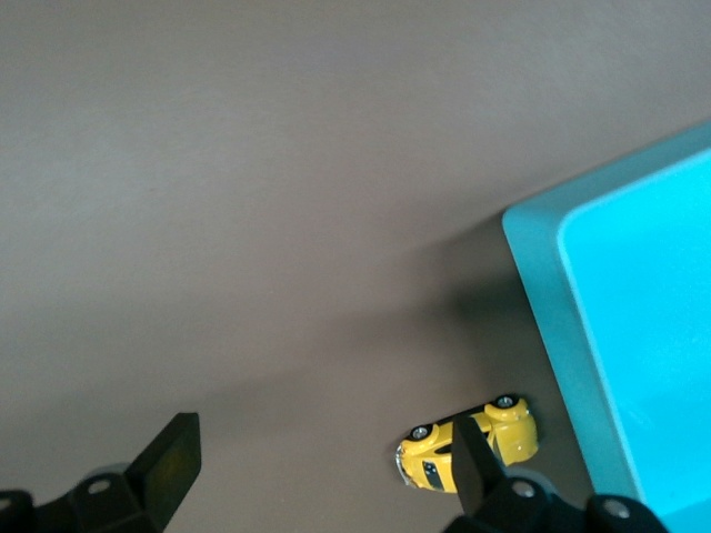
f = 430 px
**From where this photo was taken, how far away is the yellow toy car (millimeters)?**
314

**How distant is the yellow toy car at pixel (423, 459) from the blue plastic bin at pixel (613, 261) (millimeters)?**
200

